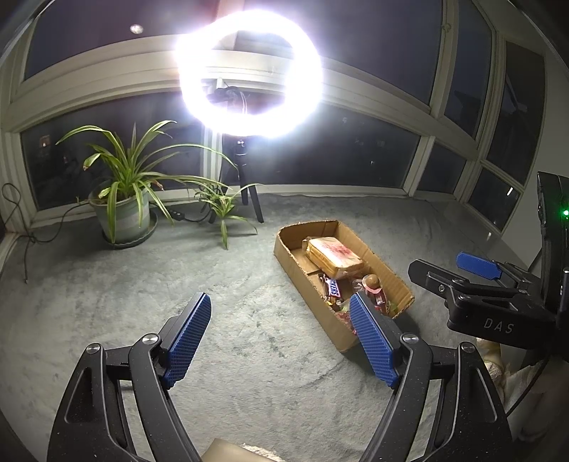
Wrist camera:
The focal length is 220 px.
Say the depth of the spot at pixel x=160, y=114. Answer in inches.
17.2 in or so.

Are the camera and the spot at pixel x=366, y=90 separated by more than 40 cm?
yes

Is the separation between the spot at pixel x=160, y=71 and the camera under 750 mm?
yes

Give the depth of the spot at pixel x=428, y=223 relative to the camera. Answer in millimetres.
Looks like 742 mm.

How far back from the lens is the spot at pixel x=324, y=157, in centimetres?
Estimated at 70.3 cm.

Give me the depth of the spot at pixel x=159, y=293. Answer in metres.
It's 0.334 m away.

